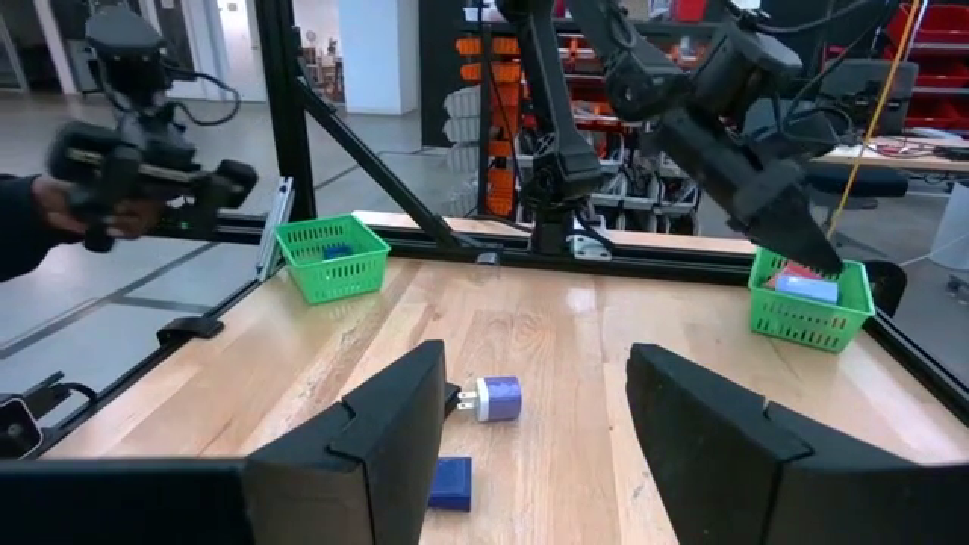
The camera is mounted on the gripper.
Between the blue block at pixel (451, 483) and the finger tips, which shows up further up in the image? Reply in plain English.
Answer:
In the image, the finger tips appear further up.
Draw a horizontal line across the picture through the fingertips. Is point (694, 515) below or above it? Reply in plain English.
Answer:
In the picture, point (694, 515) is below the fingertips.
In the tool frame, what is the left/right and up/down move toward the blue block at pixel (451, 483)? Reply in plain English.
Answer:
It needs 1.4 in left and 7.4 in down.
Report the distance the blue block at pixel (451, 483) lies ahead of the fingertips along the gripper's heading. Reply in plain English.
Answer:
6.3 in ahead.
